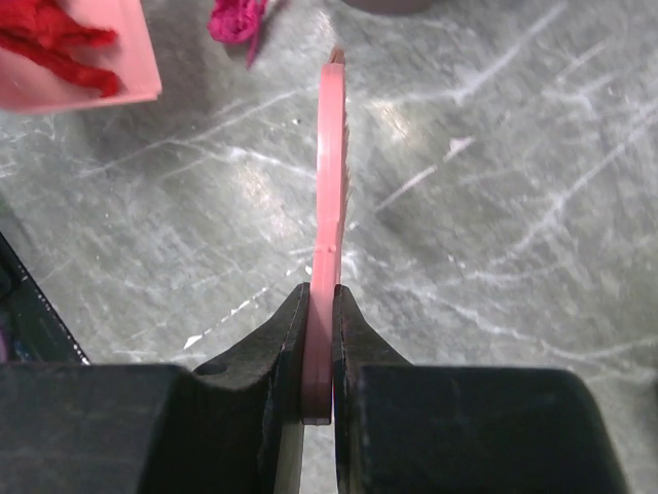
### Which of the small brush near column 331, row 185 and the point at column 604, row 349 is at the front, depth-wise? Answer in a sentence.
The small brush near column 331, row 185 and the point at column 604, row 349 differ in depth, and the closer of them is the small brush near column 331, row 185.

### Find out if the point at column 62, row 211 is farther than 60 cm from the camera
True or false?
False

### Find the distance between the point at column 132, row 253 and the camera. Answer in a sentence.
The point at column 132, row 253 lies at roughly 39.2 cm from the camera.

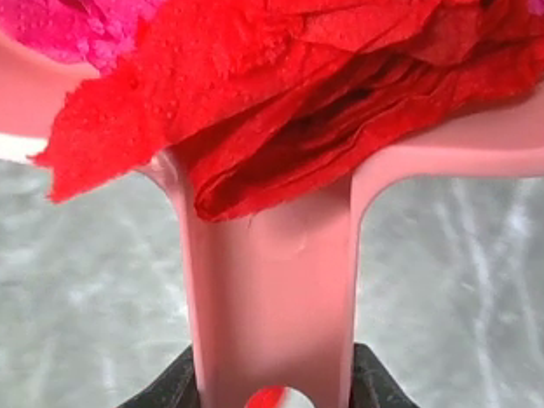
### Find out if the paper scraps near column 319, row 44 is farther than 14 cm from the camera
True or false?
False

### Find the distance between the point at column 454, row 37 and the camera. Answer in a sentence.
The point at column 454, row 37 lies at roughly 9.4 cm from the camera.

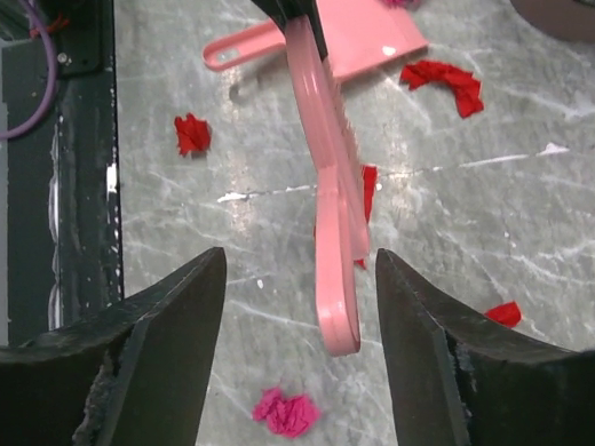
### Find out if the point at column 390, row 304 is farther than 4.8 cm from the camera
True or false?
True

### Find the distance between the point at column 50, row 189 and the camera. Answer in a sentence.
The point at column 50, row 189 lies at roughly 46.2 cm from the camera.

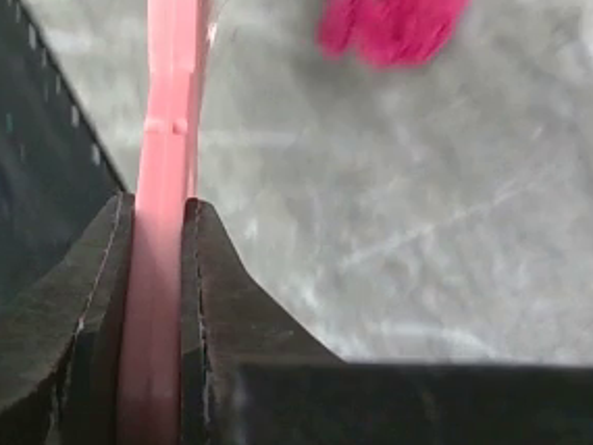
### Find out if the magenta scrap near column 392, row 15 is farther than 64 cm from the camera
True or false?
False

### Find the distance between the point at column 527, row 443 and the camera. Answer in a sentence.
The point at column 527, row 443 lies at roughly 3.3 cm from the camera.

